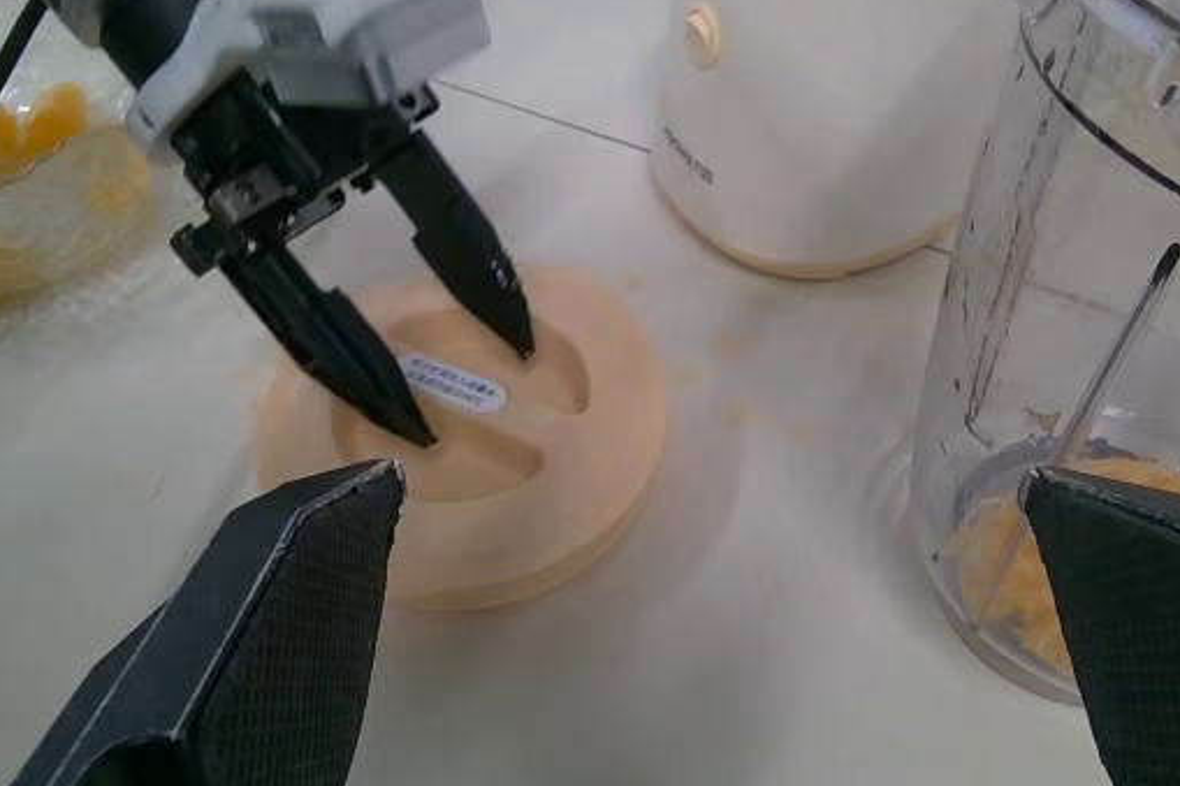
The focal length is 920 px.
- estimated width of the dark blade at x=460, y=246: 0.023 m
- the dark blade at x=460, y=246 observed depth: 0.286 m
